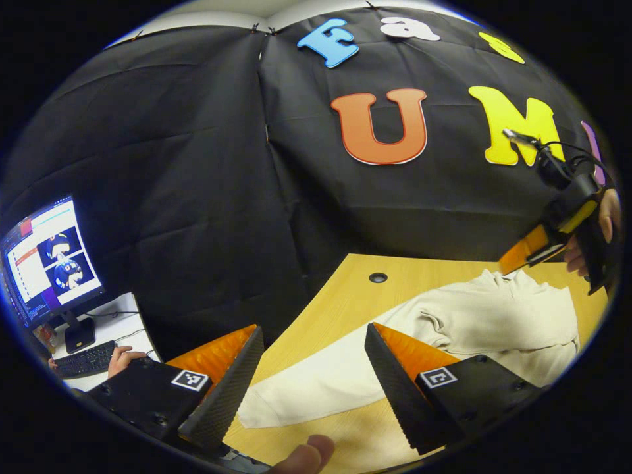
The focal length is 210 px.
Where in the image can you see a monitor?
(47,260)

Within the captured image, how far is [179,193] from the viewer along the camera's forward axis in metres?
0.602

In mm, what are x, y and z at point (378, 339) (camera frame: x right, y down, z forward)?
(40, 73, 115)

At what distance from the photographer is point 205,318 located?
73.7 cm

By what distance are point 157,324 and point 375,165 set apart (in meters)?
1.083

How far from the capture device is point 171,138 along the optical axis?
0.536 metres

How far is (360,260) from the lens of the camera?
2.342 feet

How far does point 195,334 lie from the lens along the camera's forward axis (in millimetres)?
726

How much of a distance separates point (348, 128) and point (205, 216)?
0.592 metres

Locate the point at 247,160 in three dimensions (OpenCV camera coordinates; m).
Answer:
(-0.246, -0.312, 0.686)

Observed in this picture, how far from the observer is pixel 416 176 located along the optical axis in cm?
55.5

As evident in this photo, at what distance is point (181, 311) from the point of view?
0.677 metres

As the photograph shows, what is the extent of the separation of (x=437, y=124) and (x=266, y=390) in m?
0.815

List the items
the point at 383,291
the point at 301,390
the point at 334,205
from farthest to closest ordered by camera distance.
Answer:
the point at 334,205 → the point at 383,291 → the point at 301,390

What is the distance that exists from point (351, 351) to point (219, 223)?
62.5cm

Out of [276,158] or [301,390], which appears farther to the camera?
[276,158]

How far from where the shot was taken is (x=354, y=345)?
1.066 feet

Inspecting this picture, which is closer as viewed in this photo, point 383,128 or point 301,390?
point 301,390
